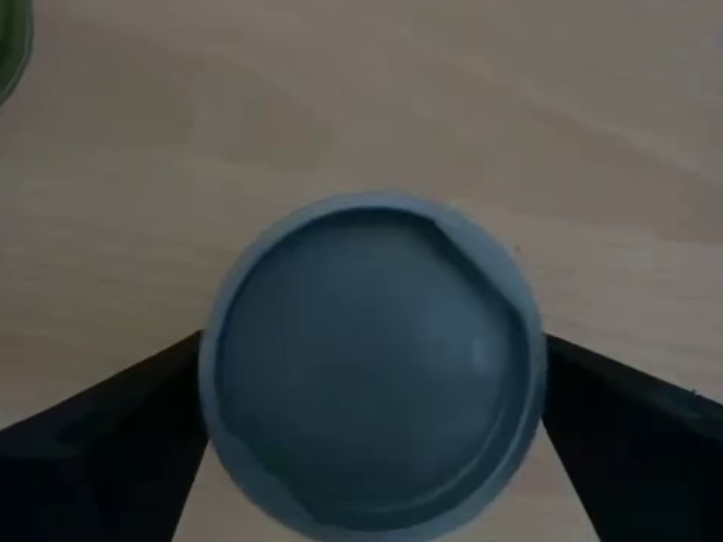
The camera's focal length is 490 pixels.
(1) checking depth order, the spot at pixel (45, 459) or the spot at pixel (219, 134) nearer the camera? Answer in a sentence.
Solution: The spot at pixel (45, 459) is closer.
(2) How much distance separates the camera from the spot at pixel (74, 384)? No need to be exact. Answer in a sentence.
Solution: I'd estimate 0.14 meters.
(3) Depth of the spot at pixel (158, 292) from the viewer? No need to be exact. Answer in a sentence.
Solution: It's about 0.15 meters away.
(4) How far is the spot at pixel (286, 253) from where the picture was taken? No need to be exact. Answer in a sentence.
Solution: It's roughly 0.09 meters from the lens.
(5) Say the depth of the spot at pixel (573, 300). No need to be exact. Answer in a sentence.
Solution: The spot at pixel (573, 300) sits about 0.17 meters away.
(6) Depth estimate for the spot at pixel (47, 249), please. No need to be exact. Answer in a sentence.
Solution: That's 0.14 meters.
(7) Tell me the distance between the spot at pixel (158, 292) and the spot at pixel (74, 384). No need to be exact. Tell me briefly.
Solution: About 0.04 meters apart.
